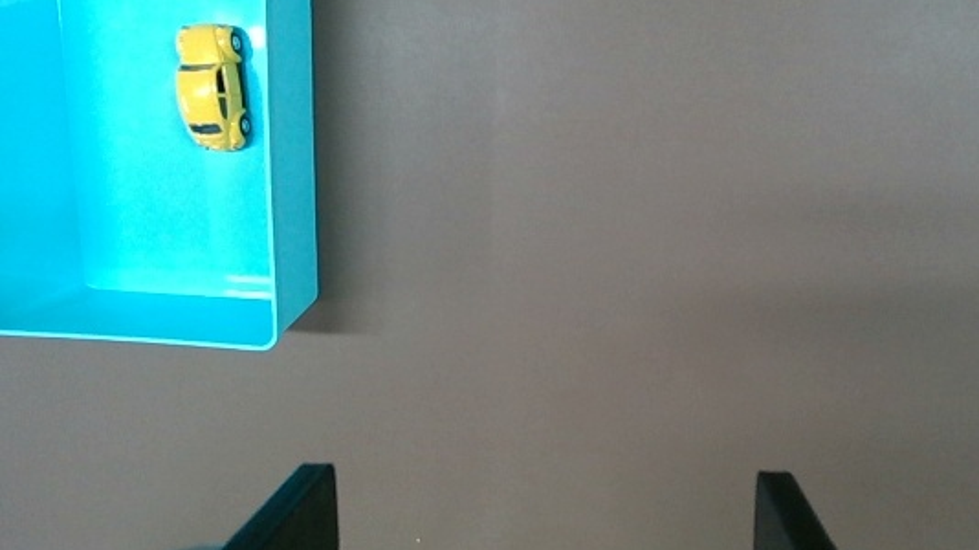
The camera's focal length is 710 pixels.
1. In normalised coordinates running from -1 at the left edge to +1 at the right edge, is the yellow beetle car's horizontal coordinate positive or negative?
negative
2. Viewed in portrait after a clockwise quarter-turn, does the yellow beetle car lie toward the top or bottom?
top
